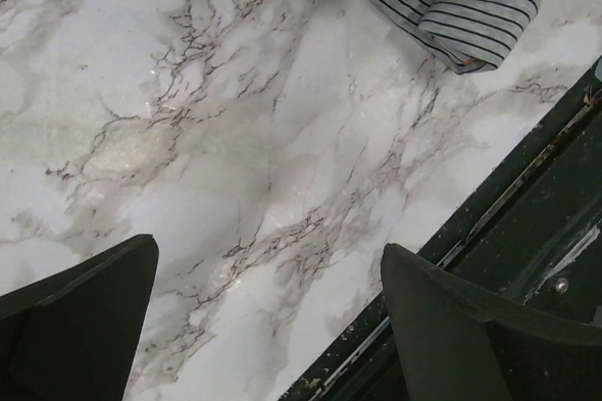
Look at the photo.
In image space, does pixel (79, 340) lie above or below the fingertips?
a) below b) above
a) below
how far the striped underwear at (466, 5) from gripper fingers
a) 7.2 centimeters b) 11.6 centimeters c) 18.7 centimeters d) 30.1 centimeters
c) 18.7 centimeters
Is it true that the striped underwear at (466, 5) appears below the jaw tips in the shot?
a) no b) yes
a) no
